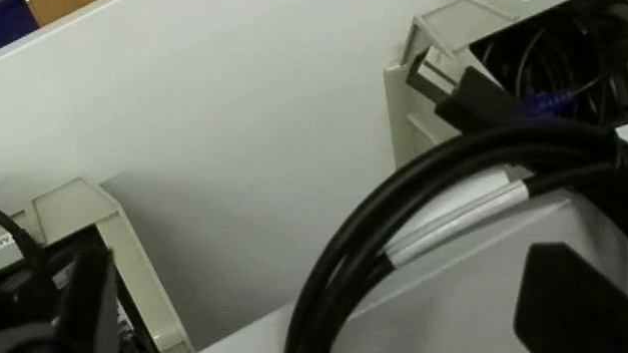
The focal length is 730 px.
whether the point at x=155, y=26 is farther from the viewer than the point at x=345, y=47 Nope.
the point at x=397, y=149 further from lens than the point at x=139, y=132 Yep.
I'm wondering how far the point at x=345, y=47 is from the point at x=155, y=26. ~16.6 centimetres
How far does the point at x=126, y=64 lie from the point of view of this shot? 55.8 centimetres, roughly.
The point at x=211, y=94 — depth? About 60.2 centimetres.
